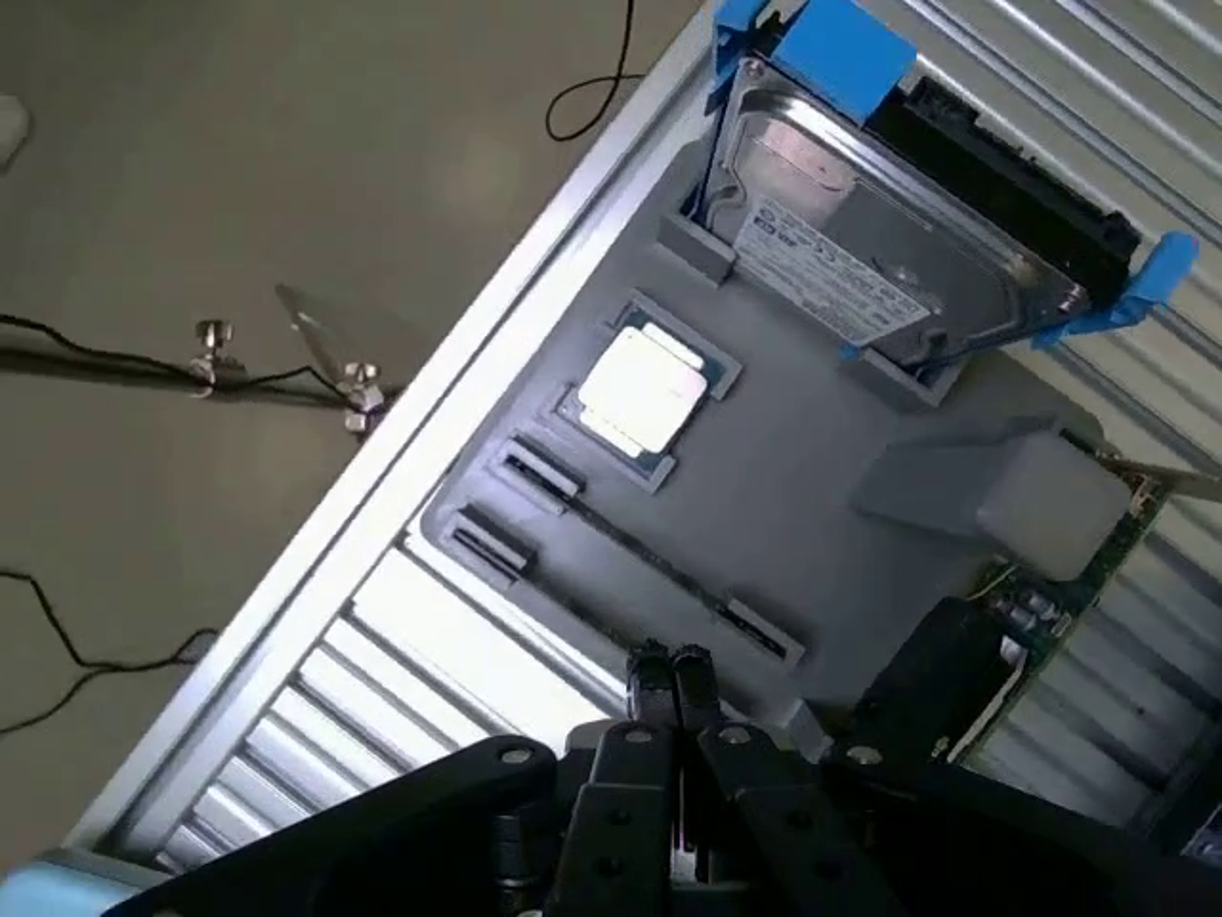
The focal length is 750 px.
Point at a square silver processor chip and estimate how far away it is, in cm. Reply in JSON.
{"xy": [642, 390], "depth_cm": 30.2}
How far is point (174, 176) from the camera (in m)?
1.233
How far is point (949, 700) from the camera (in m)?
0.242
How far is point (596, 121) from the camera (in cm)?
120.1
